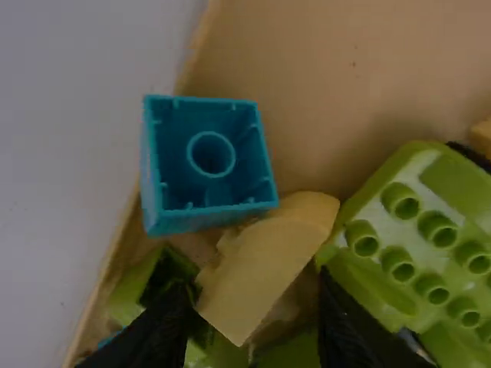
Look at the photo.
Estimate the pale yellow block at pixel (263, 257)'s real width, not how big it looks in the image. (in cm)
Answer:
2.5 centimeters
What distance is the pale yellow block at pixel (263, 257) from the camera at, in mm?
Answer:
87 millimeters
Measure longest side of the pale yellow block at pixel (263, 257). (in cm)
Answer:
5.2 centimeters
